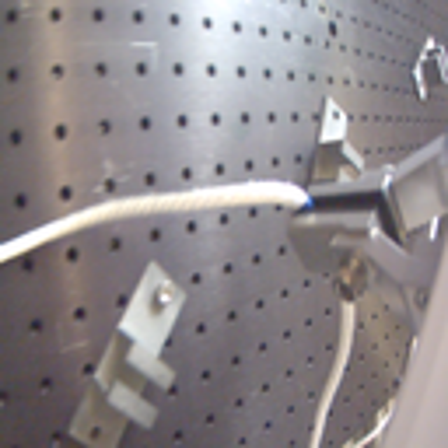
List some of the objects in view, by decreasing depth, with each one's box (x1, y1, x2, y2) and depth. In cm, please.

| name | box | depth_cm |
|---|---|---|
| metal bracket | [413, 35, 448, 102] | 40.8 |
| metal bracket | [312, 98, 364, 182] | 27.1 |
| metal bracket | [70, 262, 186, 448] | 16.4 |

